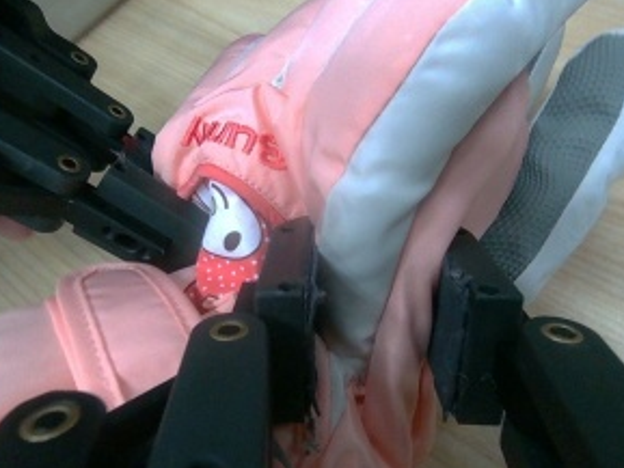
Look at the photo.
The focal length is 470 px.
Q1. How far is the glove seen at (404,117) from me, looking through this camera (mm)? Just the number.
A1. 69

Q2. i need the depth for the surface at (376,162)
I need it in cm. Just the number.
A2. 7.1

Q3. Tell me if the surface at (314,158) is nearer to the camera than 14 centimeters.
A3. yes

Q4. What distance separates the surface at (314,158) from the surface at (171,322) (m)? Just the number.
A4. 0.037

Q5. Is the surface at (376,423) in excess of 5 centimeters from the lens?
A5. yes

